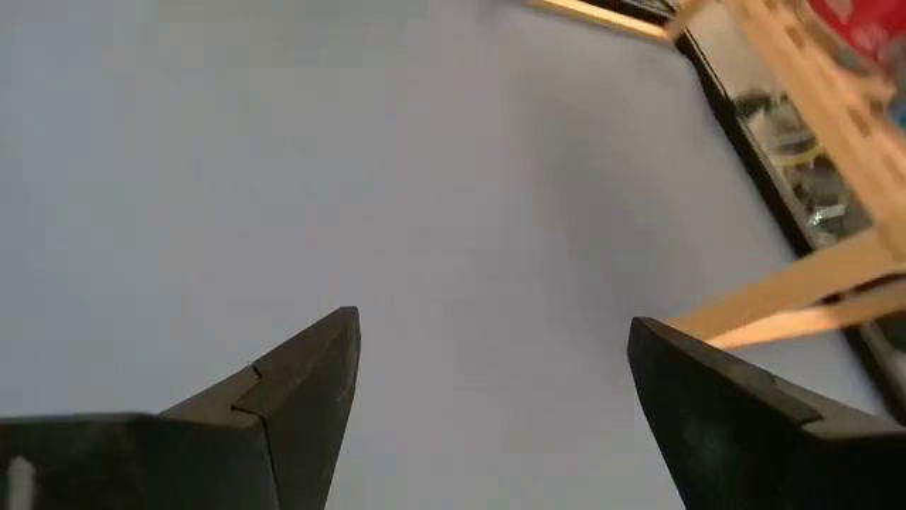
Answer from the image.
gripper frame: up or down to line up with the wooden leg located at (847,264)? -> The gripper should go down.
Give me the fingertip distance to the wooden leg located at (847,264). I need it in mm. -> That's about 199 millimetres.
